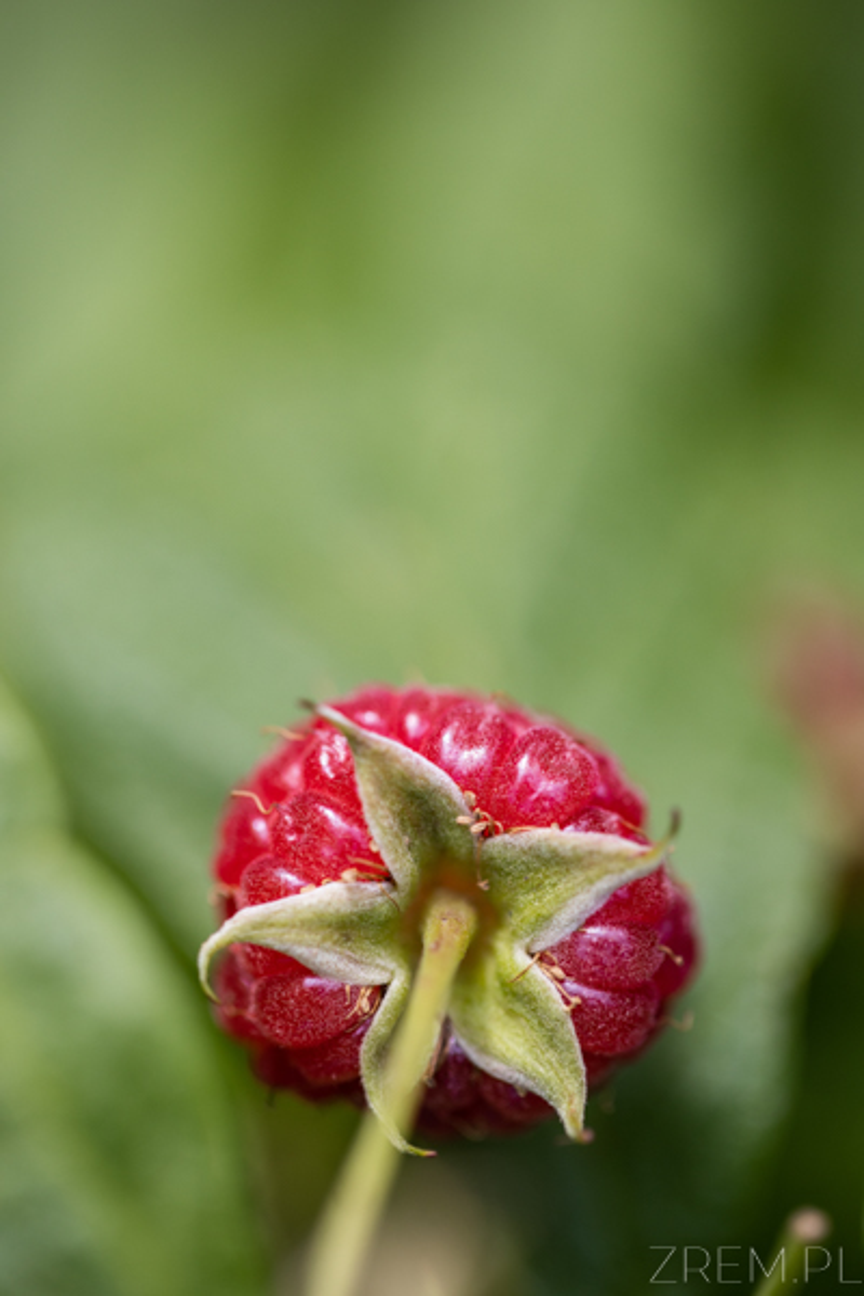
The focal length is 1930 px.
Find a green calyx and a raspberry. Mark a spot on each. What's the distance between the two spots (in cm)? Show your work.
Green calyx: pixel (463, 945), depth ≈ 7.5 cm
Raspberry: pixel (500, 804), depth ≈ 7.8 cm
Difference across the image ≈ 0.5 cm
Depth difference = 7.8 − 7.5 = 0.3 cm
Total distance = √(difference across the image² + depth difference²) = √(0.5² + 0.3²) = 0.6 cm
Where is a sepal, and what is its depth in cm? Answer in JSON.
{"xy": [320, 932], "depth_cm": 7.6}
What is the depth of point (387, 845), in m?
0.077
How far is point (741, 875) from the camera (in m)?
0.105
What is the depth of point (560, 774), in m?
0.078
